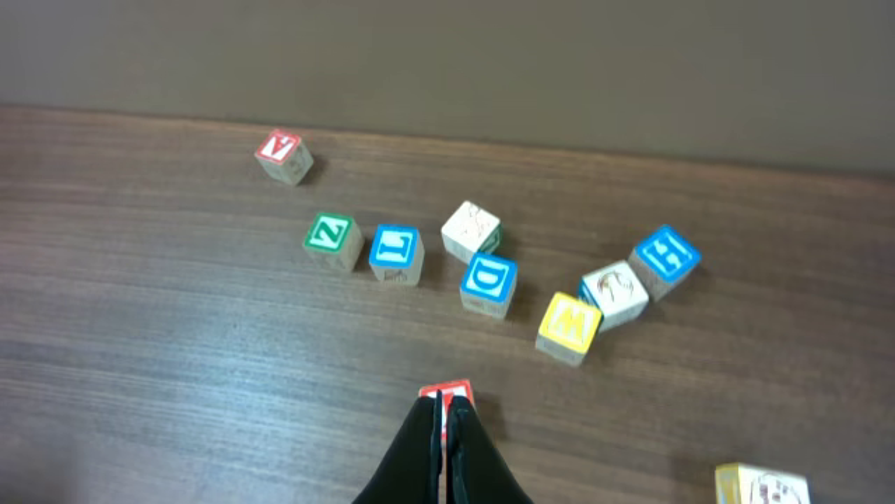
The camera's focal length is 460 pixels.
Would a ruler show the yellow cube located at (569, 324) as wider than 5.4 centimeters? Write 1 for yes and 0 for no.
0
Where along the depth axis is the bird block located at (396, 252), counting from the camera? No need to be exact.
31 centimeters
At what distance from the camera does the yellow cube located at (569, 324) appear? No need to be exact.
27 centimeters
